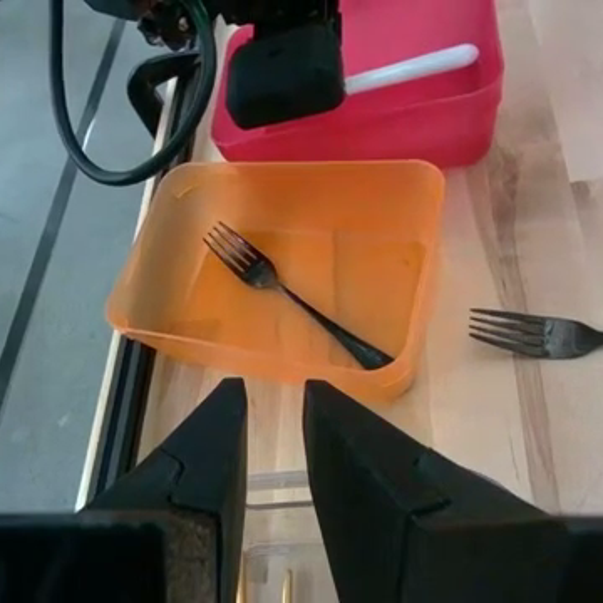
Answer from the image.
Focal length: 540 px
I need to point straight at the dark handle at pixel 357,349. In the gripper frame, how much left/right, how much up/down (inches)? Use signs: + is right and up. [2.6, -3.1]
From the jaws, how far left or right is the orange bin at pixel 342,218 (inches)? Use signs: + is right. 2.6
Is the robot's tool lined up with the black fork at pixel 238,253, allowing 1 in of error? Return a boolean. False
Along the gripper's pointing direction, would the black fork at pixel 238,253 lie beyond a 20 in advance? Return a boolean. False
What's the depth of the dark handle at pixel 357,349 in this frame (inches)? 12.7
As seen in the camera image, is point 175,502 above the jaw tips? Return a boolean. False
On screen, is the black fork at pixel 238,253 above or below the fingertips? Above
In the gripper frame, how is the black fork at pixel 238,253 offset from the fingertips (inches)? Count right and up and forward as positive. [-0.1, -1.6, 11.0]
